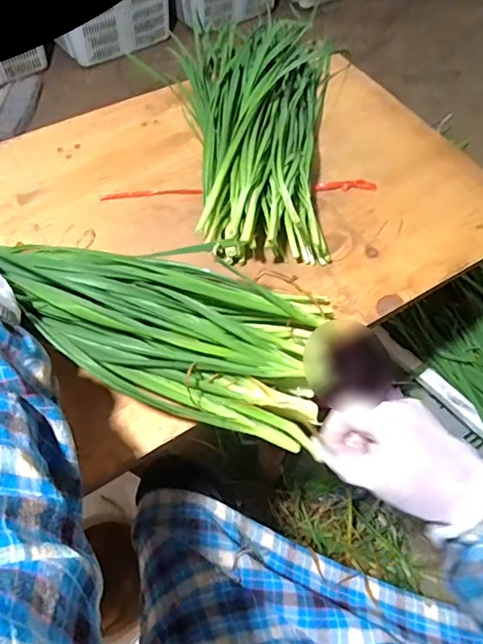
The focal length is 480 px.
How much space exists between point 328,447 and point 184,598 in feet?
0.743

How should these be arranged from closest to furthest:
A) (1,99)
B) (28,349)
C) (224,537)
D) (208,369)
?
1. (28,349)
2. (208,369)
3. (224,537)
4. (1,99)

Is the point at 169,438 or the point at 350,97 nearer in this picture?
the point at 169,438

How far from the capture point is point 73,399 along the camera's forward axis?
42.6cm

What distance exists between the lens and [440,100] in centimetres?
147.7

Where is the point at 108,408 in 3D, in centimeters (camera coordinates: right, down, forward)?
(-11.8, 7.7, 42.8)

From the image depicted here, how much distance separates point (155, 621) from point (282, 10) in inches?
82.13

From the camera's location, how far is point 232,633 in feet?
1.416

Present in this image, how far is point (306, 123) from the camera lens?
0.611 m

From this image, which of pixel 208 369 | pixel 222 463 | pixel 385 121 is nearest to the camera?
pixel 208 369

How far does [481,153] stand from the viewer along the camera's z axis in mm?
1386

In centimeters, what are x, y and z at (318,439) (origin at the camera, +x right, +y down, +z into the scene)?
(5.7, 8.6, 35.2)

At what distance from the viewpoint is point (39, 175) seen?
1.900ft

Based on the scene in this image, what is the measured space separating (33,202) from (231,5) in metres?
1.560

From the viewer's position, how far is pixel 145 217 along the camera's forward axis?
547 mm

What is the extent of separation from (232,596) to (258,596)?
0.027 m

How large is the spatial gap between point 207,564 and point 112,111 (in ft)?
1.876

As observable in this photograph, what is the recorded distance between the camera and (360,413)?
33.7 cm

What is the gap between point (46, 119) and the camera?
148.6 centimetres

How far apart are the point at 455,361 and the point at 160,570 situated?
1.691 feet

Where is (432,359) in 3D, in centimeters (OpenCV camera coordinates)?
(29.2, 5.7, 73.3)

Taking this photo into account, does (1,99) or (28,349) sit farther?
(1,99)
